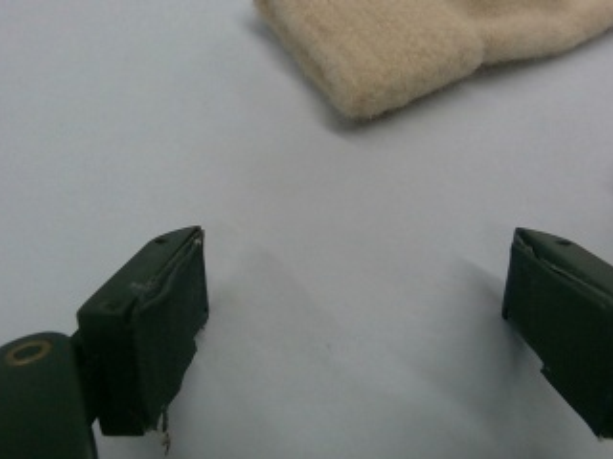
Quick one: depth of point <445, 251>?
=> About 11.5 centimetres from the camera.
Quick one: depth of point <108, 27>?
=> About 16.2 centimetres from the camera.
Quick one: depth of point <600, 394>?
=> About 6.4 centimetres from the camera.
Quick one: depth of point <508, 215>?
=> About 12.0 centimetres from the camera.
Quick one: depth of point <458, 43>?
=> About 12.9 centimetres from the camera.
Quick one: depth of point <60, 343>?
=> About 6.2 centimetres from the camera.
